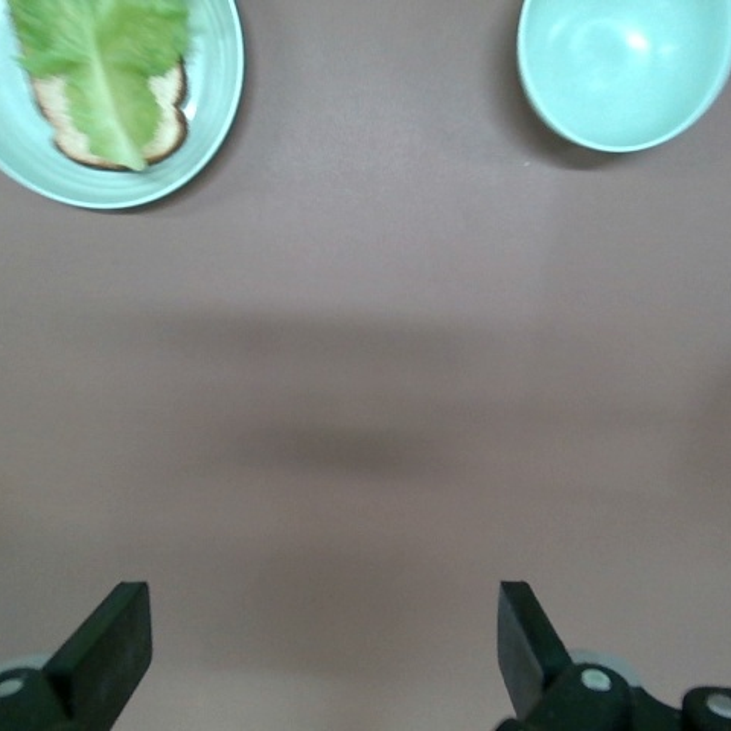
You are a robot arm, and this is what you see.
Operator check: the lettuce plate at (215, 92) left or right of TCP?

left

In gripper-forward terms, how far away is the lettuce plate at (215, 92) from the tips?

roughly 256mm

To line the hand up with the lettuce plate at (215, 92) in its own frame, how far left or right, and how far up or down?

90mm left and 231mm up

